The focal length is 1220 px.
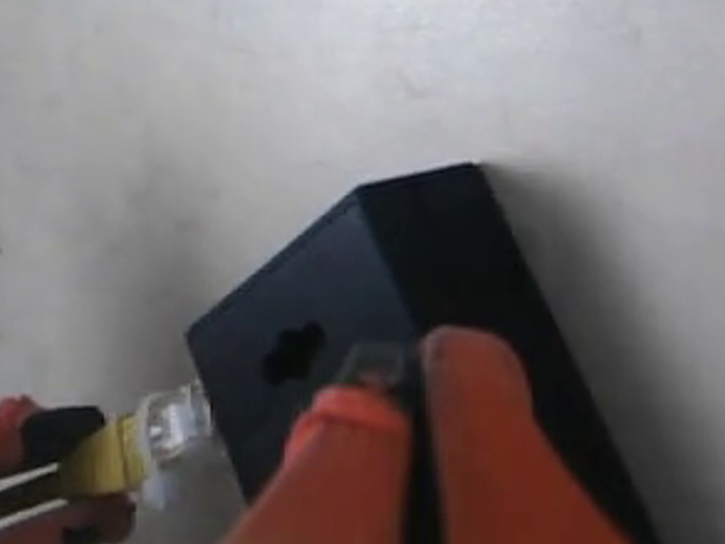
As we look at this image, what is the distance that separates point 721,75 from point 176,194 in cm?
12.1

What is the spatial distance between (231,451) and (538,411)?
51 mm

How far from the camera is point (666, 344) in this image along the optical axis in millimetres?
152

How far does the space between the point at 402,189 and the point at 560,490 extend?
0.246ft

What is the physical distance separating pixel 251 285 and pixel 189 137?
0.192 feet

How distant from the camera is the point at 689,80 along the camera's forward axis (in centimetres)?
14.1

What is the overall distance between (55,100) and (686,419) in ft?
0.527

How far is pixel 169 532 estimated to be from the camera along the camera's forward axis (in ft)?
0.840

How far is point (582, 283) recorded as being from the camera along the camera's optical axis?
0.523ft

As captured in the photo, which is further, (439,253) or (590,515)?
(439,253)

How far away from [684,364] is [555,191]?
0.090ft

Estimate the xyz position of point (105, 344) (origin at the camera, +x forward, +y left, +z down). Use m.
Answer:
(0.263, 0.053, 0.015)

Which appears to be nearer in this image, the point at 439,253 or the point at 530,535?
the point at 530,535

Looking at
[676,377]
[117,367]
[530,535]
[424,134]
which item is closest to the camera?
[530,535]

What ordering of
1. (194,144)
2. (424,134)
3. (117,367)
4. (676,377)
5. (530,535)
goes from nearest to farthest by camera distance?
(530,535), (676,377), (424,134), (194,144), (117,367)

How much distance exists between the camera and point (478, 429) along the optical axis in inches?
3.84

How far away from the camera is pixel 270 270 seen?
0.557 ft

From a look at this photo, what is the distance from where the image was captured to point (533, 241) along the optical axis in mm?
164

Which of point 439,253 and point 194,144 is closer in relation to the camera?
point 439,253

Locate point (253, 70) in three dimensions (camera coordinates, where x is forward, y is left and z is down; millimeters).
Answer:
(205, 19, -34)

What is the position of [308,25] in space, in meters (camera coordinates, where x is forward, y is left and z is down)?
(0.192, 0.009, -0.039)

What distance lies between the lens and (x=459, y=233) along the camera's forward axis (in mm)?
161

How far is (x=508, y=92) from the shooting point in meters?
0.163
